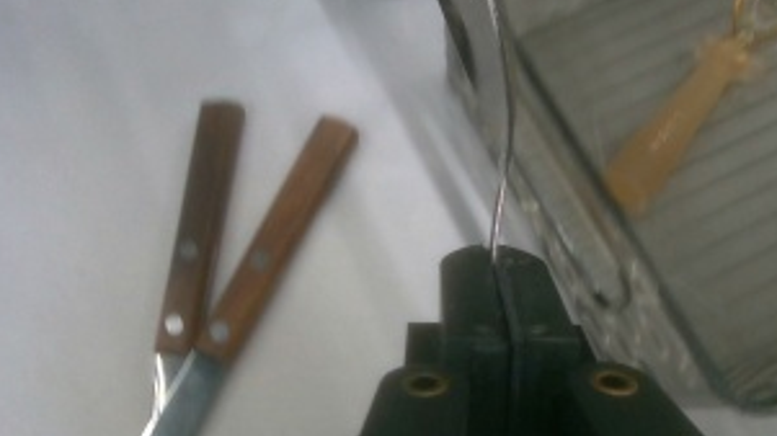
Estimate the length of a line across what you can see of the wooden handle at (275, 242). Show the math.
Physical span ≈ 9.6 cm
Endpoints: (212, 357), (342, 122)
Span in pixels = sqrt((342 - 212)^2 + (357 - 122)^2) = 269 px
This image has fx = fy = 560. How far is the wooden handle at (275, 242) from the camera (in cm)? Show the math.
Depth = focal length * physical span / span in pixels = 560 * 9.6 / 269 = 20.0 cm
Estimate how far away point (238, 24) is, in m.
0.236
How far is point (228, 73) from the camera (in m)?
0.230
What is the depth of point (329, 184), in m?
0.210
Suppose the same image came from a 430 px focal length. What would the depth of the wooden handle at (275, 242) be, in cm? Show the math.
Depth = focal length * physical span / span in pixels = 430 * 9.6 / 269 = 15.3 cm
